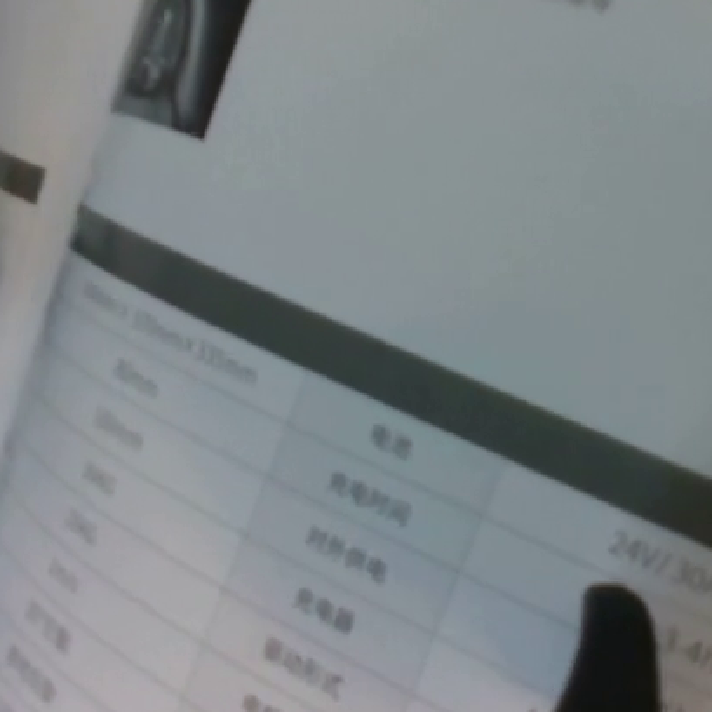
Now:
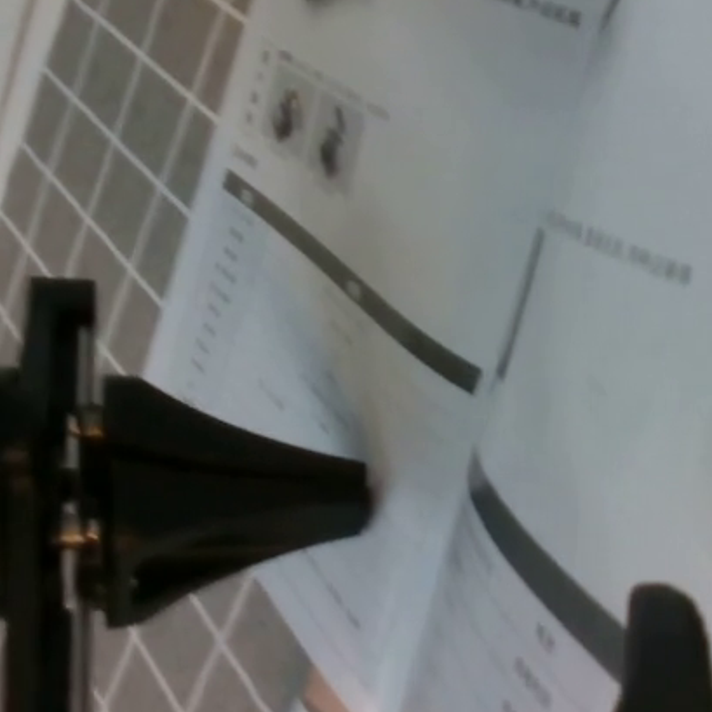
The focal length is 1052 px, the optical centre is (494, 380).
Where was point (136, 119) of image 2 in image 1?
out of view
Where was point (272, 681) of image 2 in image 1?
out of view
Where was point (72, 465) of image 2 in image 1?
out of view
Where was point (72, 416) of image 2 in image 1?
out of view
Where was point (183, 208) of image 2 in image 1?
out of view
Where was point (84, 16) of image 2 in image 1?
out of view
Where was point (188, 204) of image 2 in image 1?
out of view
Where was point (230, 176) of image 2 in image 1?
out of view
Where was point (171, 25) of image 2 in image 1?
out of view
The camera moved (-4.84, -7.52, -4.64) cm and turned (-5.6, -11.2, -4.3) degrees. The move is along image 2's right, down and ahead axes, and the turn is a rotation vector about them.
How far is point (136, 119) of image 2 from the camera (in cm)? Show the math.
Same point in image 1: out of view, so can't triangulate
Depth by eye ≈ 47.7 cm
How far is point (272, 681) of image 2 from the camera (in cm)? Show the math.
Same point in image 1: out of view, so can't triangulate
Depth by eye ≈ 37.1 cm
